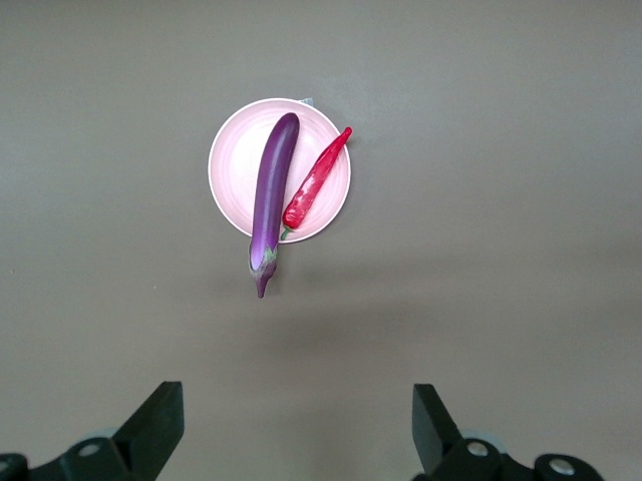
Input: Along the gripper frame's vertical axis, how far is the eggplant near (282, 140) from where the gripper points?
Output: The TCP, moving up or down in the gripper frame to center on the eggplant near (282, 140), needs to go 17.0 centimeters up.
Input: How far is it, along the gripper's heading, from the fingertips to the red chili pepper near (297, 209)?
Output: I'd say 38.5 centimeters.
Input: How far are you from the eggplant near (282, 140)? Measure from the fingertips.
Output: 41.3 centimeters.
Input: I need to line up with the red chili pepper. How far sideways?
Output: I'd say 2.8 centimeters to the left.
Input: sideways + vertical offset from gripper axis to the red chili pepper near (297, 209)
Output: Go 2.8 centimeters to the left and 7.7 centimeters up.
